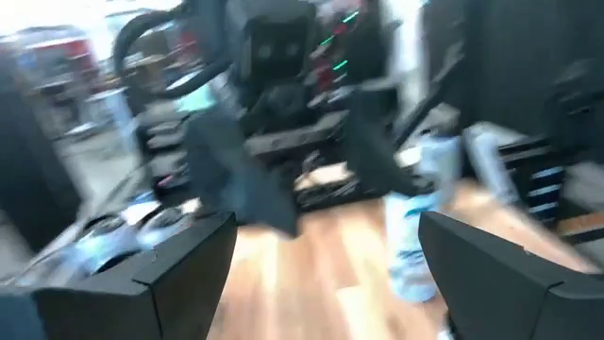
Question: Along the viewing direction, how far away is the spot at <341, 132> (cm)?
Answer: Estimated at 21.4 cm.

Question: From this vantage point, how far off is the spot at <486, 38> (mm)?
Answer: The spot at <486, 38> sits about 498 mm away.

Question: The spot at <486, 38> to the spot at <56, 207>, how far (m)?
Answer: The distance is about 3.029 m.

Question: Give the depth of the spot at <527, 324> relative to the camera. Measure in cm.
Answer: Looks like 6.2 cm.

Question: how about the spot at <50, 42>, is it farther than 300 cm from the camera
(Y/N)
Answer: Y

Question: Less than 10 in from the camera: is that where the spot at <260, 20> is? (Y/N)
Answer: Y

